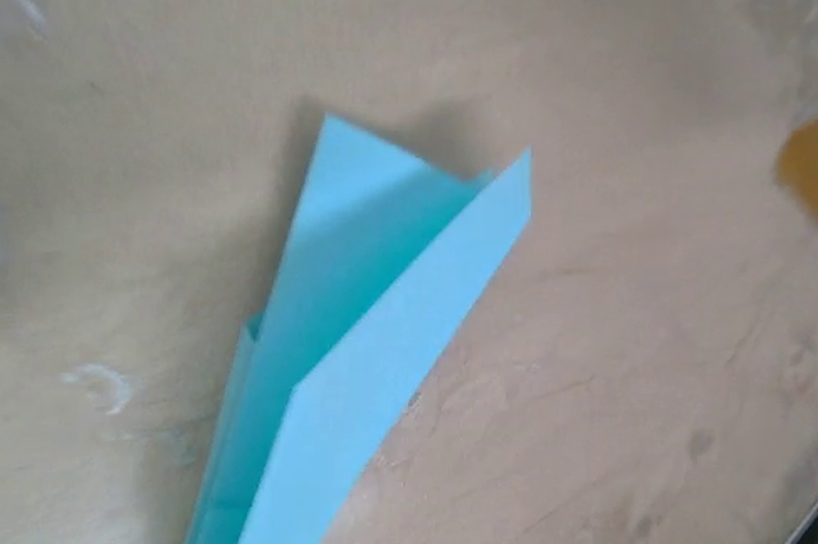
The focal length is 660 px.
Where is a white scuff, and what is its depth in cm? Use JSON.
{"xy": [106, 387], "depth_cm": 14.4}
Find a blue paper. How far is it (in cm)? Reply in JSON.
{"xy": [393, 245], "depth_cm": 18.6}
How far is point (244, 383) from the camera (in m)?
0.16
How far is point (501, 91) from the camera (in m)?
0.21
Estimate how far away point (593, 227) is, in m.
0.25
